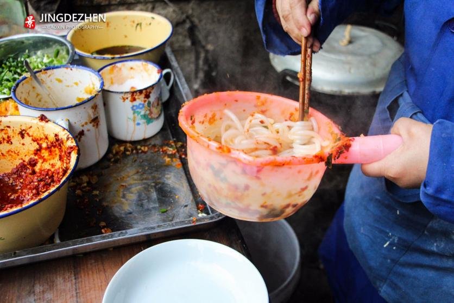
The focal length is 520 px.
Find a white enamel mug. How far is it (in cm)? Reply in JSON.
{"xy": [70, 106], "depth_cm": 73.4}
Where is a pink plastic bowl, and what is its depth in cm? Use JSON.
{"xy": [245, 171], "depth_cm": 57.8}
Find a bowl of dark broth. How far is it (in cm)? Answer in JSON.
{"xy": [121, 38], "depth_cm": 104.6}
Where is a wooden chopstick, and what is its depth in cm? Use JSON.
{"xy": [304, 79], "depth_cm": 66.1}
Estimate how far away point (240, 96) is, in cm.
66.3
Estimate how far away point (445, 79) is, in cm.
68.5
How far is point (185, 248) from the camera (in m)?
0.633
